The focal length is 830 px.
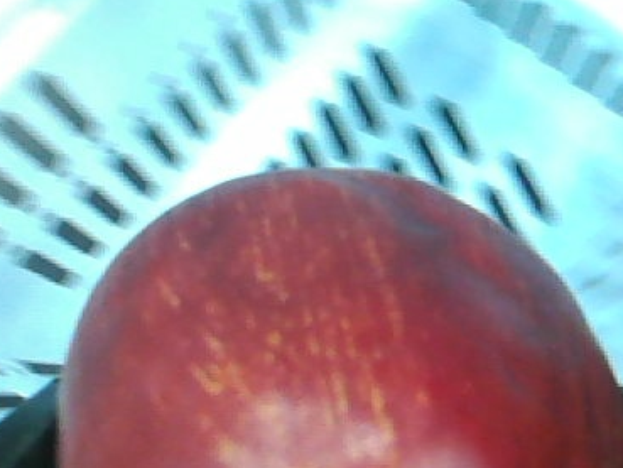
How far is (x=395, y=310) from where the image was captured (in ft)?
0.29

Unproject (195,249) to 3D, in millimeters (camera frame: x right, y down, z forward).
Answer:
(-14, 2, 100)

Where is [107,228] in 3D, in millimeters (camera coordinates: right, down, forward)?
(-83, -2, 346)

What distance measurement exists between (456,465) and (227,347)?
1.05 inches

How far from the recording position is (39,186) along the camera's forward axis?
0.974 ft

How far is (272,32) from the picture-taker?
0.35m

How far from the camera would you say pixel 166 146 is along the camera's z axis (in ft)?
1.13

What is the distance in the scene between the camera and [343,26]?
15.16 inches

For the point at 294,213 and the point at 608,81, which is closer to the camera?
the point at 294,213

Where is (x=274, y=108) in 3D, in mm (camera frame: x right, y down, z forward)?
(-17, -57, 384)

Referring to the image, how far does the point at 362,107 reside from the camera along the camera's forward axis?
0.39 m

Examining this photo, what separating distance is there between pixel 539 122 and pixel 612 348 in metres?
0.17

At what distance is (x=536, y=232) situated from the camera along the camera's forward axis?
1.207 ft

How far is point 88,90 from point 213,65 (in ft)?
0.21

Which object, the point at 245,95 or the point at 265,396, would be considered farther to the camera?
the point at 245,95

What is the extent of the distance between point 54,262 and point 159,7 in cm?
11.6

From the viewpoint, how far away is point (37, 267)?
347 mm

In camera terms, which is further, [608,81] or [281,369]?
[608,81]

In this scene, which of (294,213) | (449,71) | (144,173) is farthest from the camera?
(449,71)

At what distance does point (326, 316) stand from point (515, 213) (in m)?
0.30

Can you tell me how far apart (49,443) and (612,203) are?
0.30m

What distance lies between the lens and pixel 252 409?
84 millimetres

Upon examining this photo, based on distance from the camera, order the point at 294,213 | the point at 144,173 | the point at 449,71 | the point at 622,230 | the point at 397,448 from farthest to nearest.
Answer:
the point at 449,71 > the point at 144,173 > the point at 622,230 > the point at 294,213 > the point at 397,448
